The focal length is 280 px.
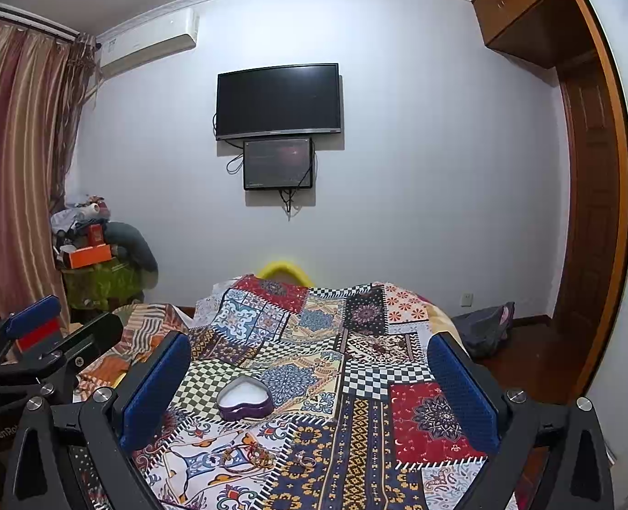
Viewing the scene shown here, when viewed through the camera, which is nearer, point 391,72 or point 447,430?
point 447,430

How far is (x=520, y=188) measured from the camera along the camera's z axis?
4.861 feet

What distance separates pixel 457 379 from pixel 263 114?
5.293 ft

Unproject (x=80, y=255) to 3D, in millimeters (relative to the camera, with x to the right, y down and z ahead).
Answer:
(-1331, -1, 1206)

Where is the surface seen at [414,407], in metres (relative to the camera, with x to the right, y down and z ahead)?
(0.171, 0.257, 0.406)

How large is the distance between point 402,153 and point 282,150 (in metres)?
0.684

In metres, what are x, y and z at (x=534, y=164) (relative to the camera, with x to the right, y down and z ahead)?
(1.531, -0.625, 1.434)

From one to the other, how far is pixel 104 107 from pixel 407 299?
238.3cm

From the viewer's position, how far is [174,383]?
92 millimetres

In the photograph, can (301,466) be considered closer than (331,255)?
Yes

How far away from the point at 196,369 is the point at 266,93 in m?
1.448

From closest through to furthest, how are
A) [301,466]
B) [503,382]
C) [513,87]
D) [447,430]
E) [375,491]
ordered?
[375,491]
[301,466]
[447,430]
[503,382]
[513,87]

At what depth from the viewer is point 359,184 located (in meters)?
1.557

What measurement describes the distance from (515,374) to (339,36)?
2280 mm

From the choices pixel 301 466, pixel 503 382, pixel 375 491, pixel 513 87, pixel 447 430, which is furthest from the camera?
pixel 513 87

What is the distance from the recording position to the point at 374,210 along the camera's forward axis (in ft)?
5.202

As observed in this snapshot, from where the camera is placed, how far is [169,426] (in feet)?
1.195

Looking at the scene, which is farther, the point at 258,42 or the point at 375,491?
the point at 258,42

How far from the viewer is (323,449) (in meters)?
0.313

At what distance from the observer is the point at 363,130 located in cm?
148.6

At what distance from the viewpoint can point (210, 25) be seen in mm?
1352

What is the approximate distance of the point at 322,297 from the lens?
102.6cm

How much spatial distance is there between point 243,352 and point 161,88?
1804 millimetres
